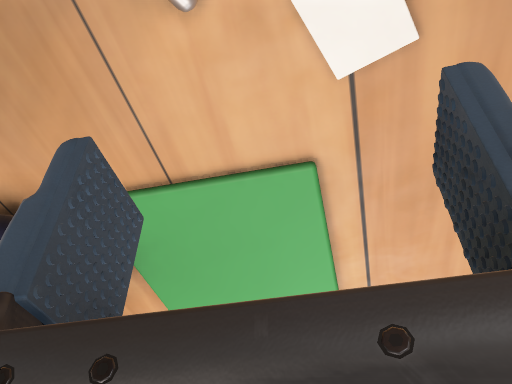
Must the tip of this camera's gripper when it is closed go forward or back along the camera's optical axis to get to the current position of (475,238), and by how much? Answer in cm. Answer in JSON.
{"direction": "back", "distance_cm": 2.9}

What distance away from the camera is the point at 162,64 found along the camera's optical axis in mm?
260

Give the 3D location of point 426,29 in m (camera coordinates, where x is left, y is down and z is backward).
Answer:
(-0.094, -0.090, -0.244)

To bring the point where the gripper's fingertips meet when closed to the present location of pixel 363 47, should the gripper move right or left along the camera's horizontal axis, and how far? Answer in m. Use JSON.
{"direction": "right", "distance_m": 0.057}

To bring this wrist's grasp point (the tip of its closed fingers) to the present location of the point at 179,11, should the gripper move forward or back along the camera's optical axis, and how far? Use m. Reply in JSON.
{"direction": "forward", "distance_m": 0.106}

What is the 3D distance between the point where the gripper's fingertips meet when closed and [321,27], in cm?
13.8

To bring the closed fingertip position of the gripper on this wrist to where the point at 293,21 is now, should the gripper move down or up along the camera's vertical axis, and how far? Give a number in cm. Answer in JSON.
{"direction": "up", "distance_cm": 8.2}

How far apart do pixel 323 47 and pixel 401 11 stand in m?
0.044

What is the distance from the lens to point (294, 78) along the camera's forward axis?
267 mm

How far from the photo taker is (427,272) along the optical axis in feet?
1.389

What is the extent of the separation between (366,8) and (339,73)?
0.131 feet

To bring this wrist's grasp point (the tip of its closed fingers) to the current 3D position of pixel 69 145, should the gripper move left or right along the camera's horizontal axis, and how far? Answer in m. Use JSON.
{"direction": "left", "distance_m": 0.055}

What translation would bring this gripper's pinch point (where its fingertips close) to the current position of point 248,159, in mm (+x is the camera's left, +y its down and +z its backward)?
(9, -12, -185)

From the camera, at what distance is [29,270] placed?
0.095m

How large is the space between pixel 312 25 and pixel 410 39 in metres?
0.056

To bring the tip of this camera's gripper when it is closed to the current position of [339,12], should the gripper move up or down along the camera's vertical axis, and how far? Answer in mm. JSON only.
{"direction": "up", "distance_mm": 84}

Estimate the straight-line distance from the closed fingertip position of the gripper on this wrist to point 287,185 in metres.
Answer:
0.194

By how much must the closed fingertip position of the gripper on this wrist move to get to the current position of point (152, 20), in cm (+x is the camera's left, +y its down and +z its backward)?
(6.0, -8.2, -11.0)

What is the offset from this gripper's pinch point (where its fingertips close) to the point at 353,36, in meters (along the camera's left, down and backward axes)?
(-0.050, -0.075, -0.113)

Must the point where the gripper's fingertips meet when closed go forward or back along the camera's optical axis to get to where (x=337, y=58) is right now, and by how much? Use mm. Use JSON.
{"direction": "forward", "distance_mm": 123}
